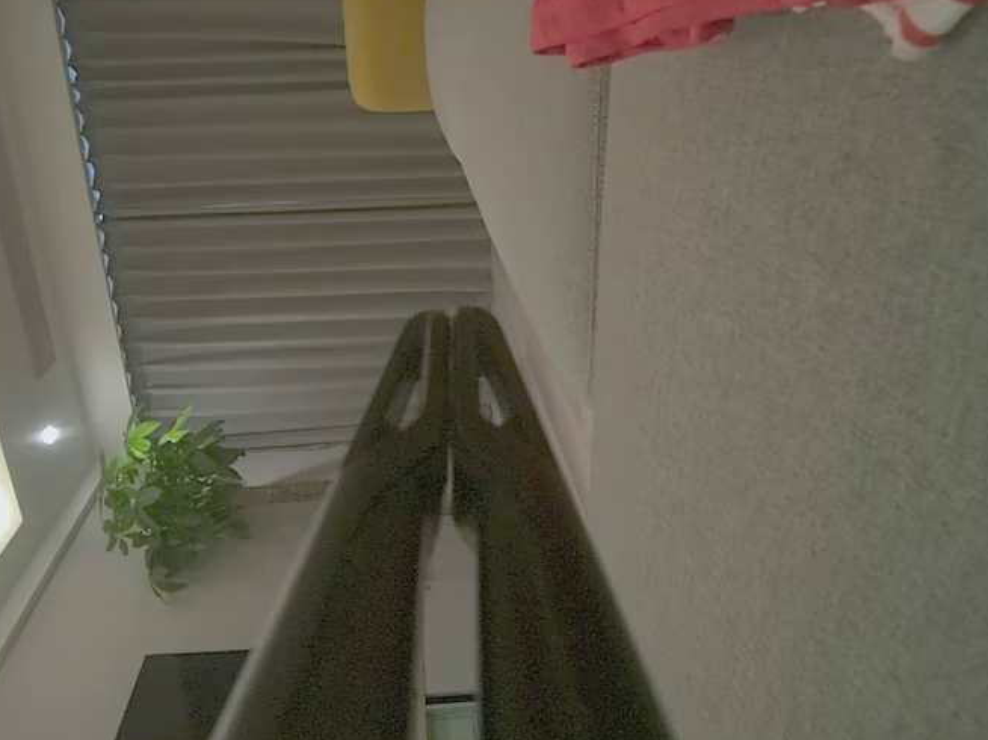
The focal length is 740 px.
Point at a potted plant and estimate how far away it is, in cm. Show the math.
Pixel: (171, 482)
Edge pixels: (107, 543), (225, 447)
Apparent span = √((225 − 107)² + (543 − 447)²) = 152 px
Actual span ≈ 69.0 cm
Depth = focal length × actual span ÷ apparent span = 740 × 69.0 ÷ 152 = 335.9 cm
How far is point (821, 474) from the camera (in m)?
0.194
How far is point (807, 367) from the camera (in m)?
0.197
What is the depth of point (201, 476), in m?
3.472
